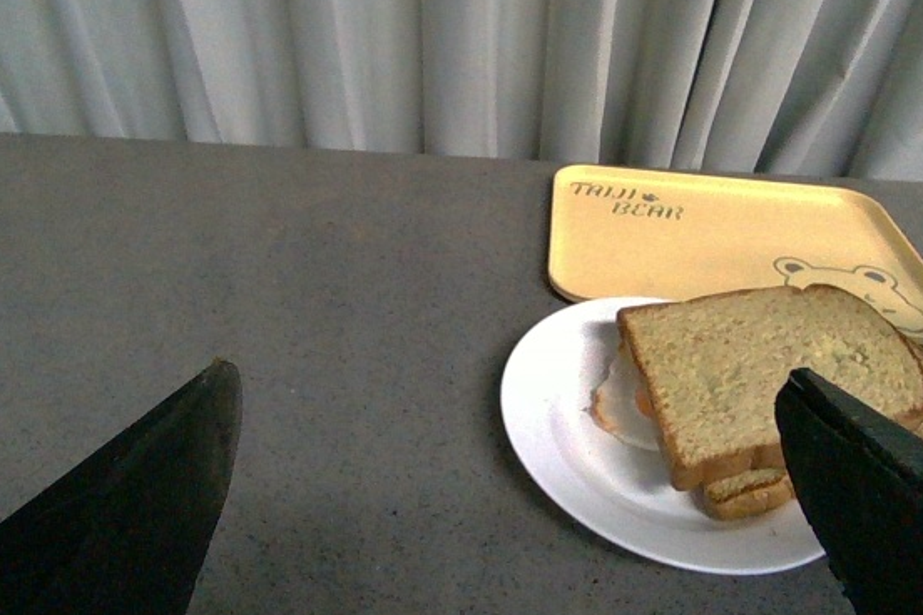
In the tool frame, what's the up-or-down component of the offset to the plate at (606, 482) from the tool axis? Use mm. No need to be exact. Use a full sentence. Answer: On the wrist cam picture, the plate at (606, 482) is away from where the fingers aim, vertically, by 226 mm down.
In this picture, the top slice at (714, 356) is left of the gripper or right? Use a full sentence. Answer: In this image, the top slice at (714, 356) sits on the gripper's right.
Operator question: is the plate at (606, 482) on the right of the gripper? (Y/N) Answer: Y
gripper pushed 140 mm where it points... still short of the top slice at (714, 356)? (Y/N) Answer: Y
In gripper-forward terms, how far away is the plate at (606, 482) from the tips? Use mm. No need to be exact. Use a full sentence. Answer: The gripper's remaining advance to be level with the plate at (606, 482) is 174 mm.
